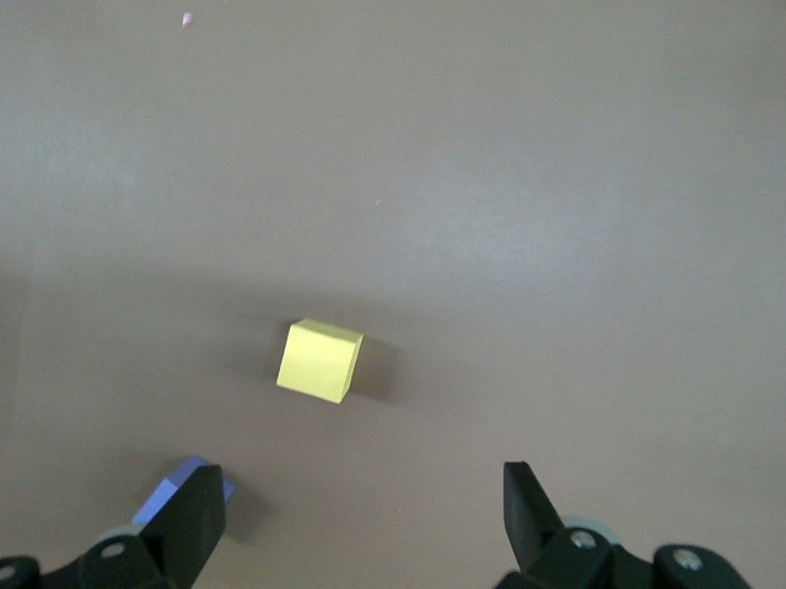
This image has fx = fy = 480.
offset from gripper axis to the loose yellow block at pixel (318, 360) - 2.3 inches left, 1.3 inches down.
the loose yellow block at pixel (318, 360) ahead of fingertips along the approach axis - 11.0 inches.
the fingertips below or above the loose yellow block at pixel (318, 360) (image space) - Below.
